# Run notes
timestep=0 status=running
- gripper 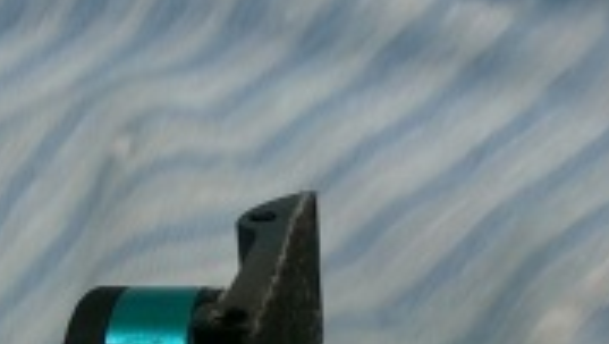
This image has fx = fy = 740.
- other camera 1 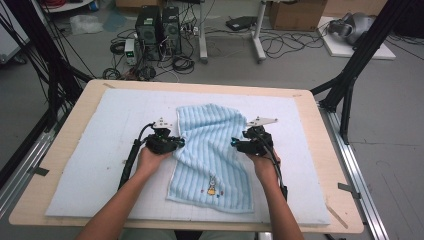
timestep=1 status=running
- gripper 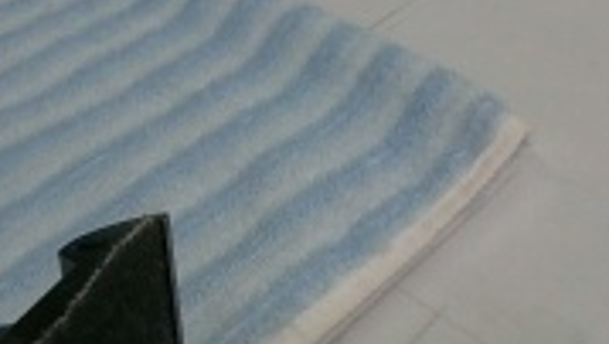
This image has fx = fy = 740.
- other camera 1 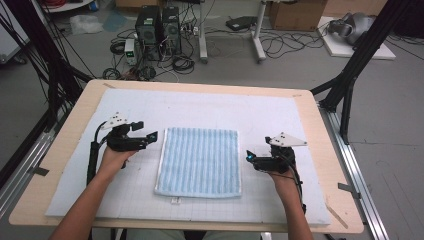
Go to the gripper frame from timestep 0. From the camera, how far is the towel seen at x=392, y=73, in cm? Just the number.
19.6
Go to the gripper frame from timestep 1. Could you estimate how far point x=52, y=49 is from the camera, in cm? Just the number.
26.9
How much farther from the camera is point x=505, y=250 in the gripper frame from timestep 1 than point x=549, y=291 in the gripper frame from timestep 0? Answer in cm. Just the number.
3.3
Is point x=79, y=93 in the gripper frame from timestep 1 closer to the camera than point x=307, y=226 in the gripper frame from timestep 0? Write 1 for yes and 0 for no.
0
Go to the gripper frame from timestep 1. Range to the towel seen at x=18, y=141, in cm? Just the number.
23.4
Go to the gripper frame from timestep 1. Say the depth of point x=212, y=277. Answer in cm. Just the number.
18.9
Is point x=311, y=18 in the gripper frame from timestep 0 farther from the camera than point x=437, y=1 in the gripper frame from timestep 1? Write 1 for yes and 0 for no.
0
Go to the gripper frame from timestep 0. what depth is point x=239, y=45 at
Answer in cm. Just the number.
21.0
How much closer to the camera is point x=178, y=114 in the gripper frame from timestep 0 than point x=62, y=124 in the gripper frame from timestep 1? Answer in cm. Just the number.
4.0
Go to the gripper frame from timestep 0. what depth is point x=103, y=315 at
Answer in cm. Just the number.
8.3
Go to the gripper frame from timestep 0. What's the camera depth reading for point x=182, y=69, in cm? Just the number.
20.8
